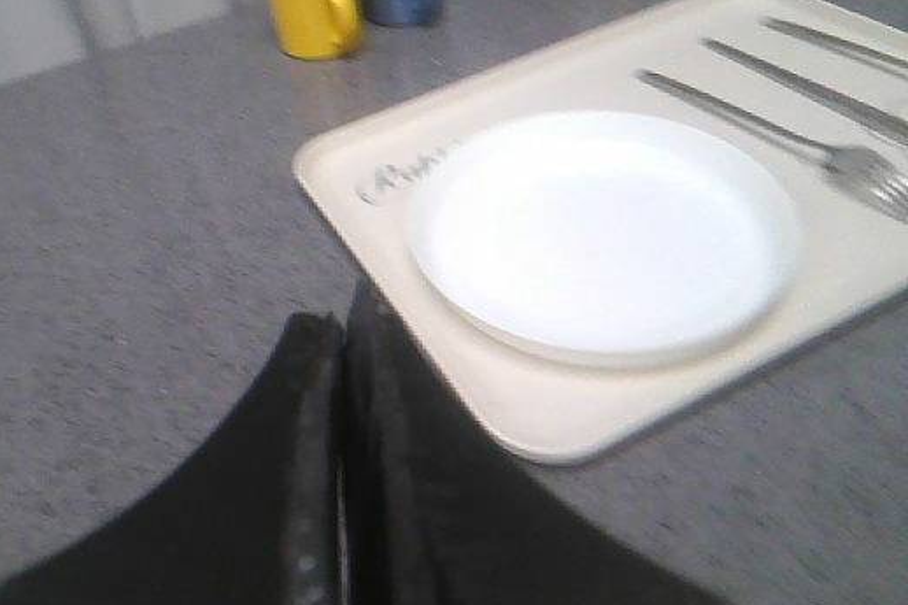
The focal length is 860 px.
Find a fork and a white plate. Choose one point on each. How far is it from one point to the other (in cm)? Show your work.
Fork: at (859, 170), depth ~ 44.6 cm
White plate: at (598, 237), depth ~ 43.5 cm
Offset across the image ~ 14.0 cm
Depth offset = 44.6 - 43.5 = 1.1 cm
Distance = sqrt(offset across the image**2 + depth offset**2) = sqrt(14.0**2 + 1.1**2) = 14.0 cm
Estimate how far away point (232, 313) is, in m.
0.439
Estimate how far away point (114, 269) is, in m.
0.484
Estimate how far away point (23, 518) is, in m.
0.358
